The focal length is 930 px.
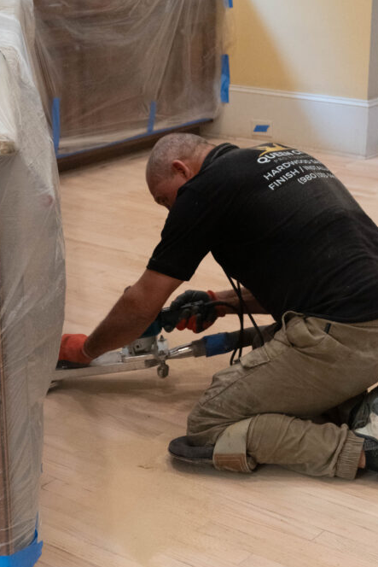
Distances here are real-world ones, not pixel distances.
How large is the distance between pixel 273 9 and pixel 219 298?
260 cm

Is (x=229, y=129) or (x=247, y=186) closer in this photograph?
(x=247, y=186)

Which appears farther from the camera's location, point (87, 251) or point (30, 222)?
point (87, 251)

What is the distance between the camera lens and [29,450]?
1468mm

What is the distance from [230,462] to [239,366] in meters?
0.20

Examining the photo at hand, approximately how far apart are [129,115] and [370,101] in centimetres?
111

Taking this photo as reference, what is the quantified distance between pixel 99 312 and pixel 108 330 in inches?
29.2

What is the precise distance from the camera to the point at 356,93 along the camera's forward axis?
4.29 meters

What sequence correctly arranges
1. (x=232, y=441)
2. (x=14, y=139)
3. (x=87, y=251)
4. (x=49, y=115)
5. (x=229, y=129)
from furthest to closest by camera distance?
1. (x=229, y=129)
2. (x=49, y=115)
3. (x=87, y=251)
4. (x=232, y=441)
5. (x=14, y=139)

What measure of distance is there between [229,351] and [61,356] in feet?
1.34

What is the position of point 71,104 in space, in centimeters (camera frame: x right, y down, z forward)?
(-51, -78, 408)

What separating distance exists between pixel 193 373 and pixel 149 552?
773 millimetres

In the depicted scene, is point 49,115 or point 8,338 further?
point 49,115

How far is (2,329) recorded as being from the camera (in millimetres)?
1371

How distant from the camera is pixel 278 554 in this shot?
1639 millimetres

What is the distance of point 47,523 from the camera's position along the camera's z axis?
1742 mm

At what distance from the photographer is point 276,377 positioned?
6.22 feet

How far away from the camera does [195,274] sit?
306 cm

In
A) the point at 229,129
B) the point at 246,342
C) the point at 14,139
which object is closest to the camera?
the point at 14,139

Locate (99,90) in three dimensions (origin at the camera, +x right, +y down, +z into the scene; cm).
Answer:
(-40, -86, 417)

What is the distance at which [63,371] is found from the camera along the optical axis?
87.5 inches

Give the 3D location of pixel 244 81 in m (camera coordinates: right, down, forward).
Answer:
(0.28, -1.01, 4.70)

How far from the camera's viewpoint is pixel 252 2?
4519 millimetres
